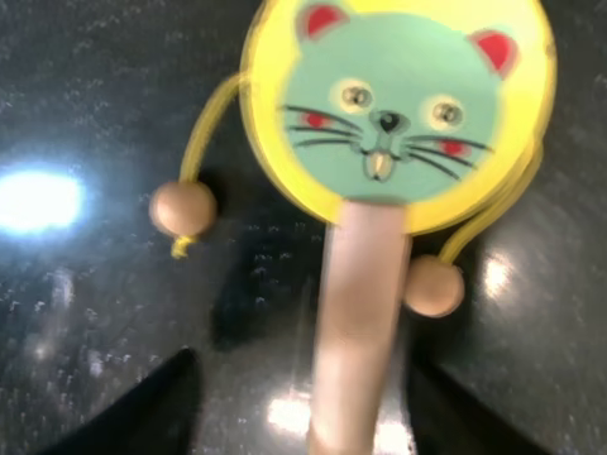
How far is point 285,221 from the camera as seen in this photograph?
3.68 inches

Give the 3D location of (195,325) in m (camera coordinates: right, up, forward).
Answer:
(-0.028, -0.025, 0.106)

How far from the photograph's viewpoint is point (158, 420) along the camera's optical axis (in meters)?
0.08

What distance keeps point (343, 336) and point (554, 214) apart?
5.0 cm

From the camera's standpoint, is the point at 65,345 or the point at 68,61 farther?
the point at 65,345

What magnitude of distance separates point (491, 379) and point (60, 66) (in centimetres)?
12.1

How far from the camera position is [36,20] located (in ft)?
0.29

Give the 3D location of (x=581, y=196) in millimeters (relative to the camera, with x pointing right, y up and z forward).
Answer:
(56, 6, 82)

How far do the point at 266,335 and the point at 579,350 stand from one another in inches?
2.85

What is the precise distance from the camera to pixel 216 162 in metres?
0.09

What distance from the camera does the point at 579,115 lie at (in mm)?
78

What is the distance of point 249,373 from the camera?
10.9 centimetres

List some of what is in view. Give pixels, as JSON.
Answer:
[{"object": "rattle drum", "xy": [397, 103]}]

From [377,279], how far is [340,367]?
0.02 meters

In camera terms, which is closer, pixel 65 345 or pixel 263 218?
pixel 263 218

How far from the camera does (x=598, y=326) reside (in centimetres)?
8.9

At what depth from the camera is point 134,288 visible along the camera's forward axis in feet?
0.35
